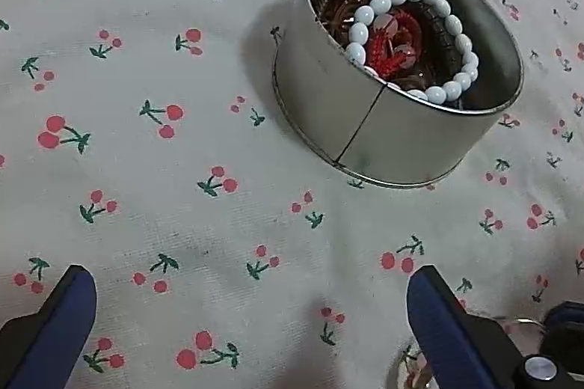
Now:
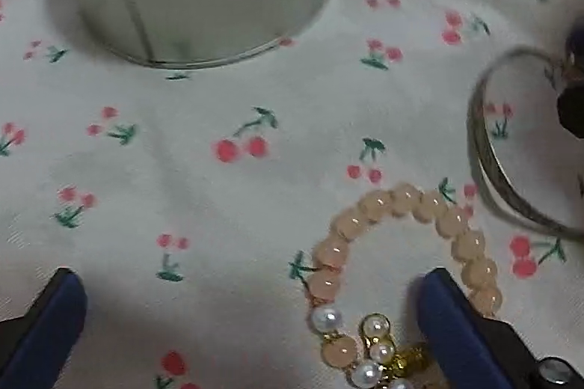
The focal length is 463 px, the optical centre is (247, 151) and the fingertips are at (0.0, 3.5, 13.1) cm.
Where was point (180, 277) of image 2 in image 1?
[334, 343]
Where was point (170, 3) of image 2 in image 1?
[379, 133]
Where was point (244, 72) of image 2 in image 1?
[400, 200]
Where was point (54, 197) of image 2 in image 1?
[248, 250]
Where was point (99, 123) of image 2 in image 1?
[300, 204]
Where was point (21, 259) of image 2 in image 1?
[197, 290]
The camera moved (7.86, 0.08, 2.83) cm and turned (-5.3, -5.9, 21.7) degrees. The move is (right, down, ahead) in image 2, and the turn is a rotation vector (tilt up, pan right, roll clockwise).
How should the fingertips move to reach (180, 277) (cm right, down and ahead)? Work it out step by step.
In image 1: (334, 343)
Lens distortion: noticeable, but triangulation still works here
Without the rotation = (334, 343) rotated by (5.3, 5.9, -21.7) degrees = (438, 247)
Parallax in x = 438 − 180 = 258 px
Pixels from centre = 438 − 247 = 191 px
Depth = (focal length × move right − pixels from centre × move ahead) ÷ parallax = (463 × 7.86 − 191 × 2.83) ÷ 258 = (3639.18 − 540.53) ÷ 258 = 3098.65 ÷ 258 = 12.0 cm
Right of the camera = (x − centre x) × depth ÷ focal length = (180 − 247) × 12.0 ÷ 463 = -1.7 cm
Down from the camera = (y − centre y) × depth ÷ focal length = (277 − 151) × 12.0 ÷ 463 = 3.3 cm
From the fingertips = (right, down, depth) − fingertips = (-1.7, 3.3, 12.0) − (0.0, 3.5, 13.1) = (-1.7, -0.2, -1.1) cm
Would closing now pinch that exact spot? yes
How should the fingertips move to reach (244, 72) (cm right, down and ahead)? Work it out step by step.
In image 1: (400, 200)
Lens distortion: small
Without the rotation = (400, 200) rotated by (5.3, 5.9, -21.7) degrees = (453, 87)
Parallax in x = 453 − 244 = 209 px
Pixels from centre = 453 − 247 = 206 px
Depth = (focal length × move right − pixels from centre × move ahead) ÷ parallax = (463 × 7.86 − 206 × 2.83) ÷ 209 = (3639.18 − 582.98) ÷ 209 = 3056.2 ÷ 209 = 14.6 cm
Right of the camera = (x − centre x) × depth ÷ focal length = (244 − 247) × 14.6 ÷ 463 = -0.1 cm
Down from the camera = (y − centre y) × depth ÷ focal length = (72 − 151) × 14.6 ÷ 463 = -2.5 cm
From the fingertips = (right, down, depth) − fingertips = (-0.1, -2.5, 14.6) − (0.0, 3.5, 13.1) = (-0.1, -6.0, 1.5) cm
Would closing now pinch that exact spot? no
